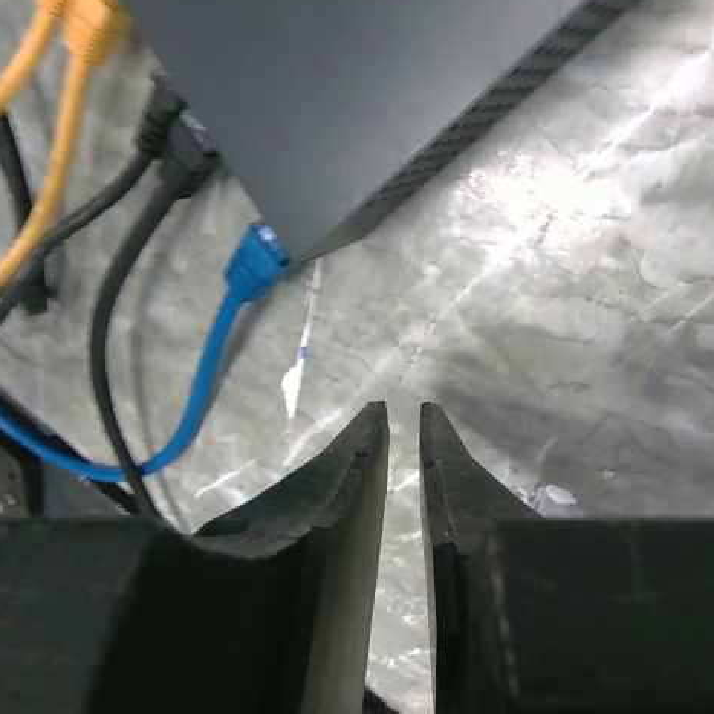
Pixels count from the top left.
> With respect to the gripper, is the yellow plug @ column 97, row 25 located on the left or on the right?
Left.
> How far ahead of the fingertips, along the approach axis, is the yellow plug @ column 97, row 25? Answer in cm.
7.7 centimetres.
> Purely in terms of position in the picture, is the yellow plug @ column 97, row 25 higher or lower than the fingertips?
Higher.
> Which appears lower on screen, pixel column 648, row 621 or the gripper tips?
Pixel column 648, row 621.
